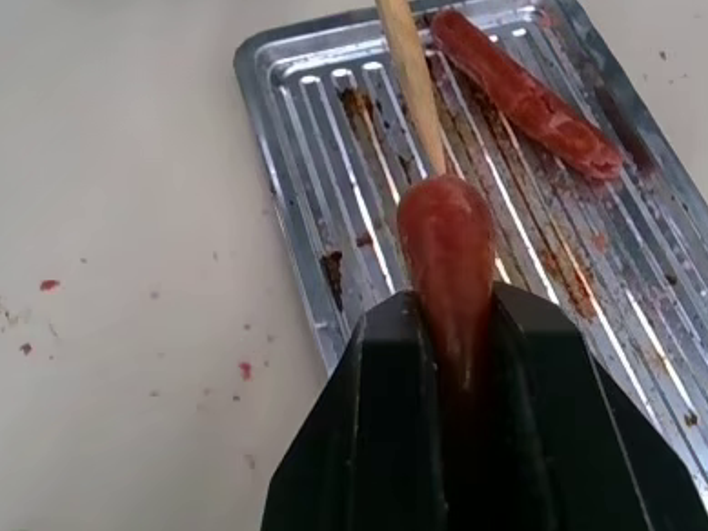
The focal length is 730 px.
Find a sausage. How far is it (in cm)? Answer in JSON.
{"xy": [532, 106], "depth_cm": 24.7}
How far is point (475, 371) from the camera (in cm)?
8.4
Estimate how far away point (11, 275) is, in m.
0.23
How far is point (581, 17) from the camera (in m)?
0.28
